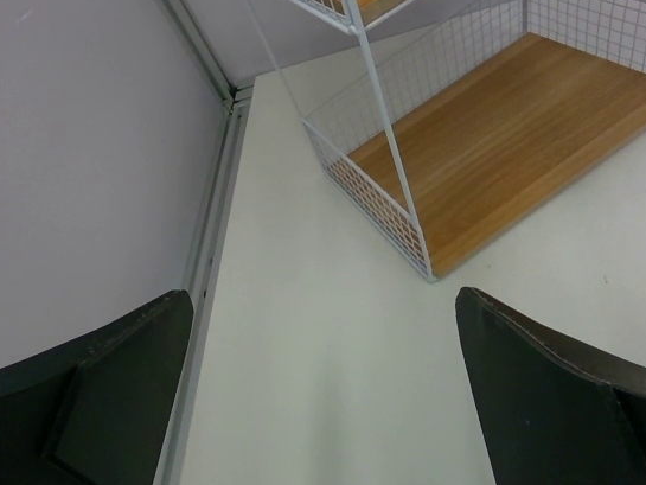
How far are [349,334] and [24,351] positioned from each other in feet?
0.829

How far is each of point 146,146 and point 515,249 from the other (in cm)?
40.7

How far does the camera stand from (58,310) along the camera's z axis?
1.232 feet

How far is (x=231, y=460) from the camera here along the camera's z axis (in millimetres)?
370

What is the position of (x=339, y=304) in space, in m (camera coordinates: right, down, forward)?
(0.015, 0.056, 0.424)

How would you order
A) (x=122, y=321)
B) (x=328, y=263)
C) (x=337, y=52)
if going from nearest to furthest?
(x=122, y=321), (x=328, y=263), (x=337, y=52)

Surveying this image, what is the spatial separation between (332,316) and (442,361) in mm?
106

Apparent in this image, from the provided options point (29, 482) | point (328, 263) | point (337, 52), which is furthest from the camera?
point (337, 52)

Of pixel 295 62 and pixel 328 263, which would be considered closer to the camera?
pixel 328 263

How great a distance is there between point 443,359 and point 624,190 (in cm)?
21.6

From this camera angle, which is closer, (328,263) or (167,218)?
(328,263)

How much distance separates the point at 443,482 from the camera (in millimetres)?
313

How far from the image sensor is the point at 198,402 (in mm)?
411

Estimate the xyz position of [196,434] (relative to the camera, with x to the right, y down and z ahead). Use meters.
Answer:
(-0.109, 0.165, 0.394)

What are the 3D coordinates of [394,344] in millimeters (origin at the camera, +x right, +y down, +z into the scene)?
(59, 84, 383)

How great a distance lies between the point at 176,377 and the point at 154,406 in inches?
0.62

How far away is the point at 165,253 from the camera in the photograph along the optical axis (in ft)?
1.728

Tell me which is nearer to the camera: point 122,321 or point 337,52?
point 122,321

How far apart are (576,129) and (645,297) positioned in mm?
173

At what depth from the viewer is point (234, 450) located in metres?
0.375

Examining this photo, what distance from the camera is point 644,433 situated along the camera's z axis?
0.061m

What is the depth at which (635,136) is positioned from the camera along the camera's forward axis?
42.0 cm

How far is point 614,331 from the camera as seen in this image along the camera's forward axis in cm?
33.2
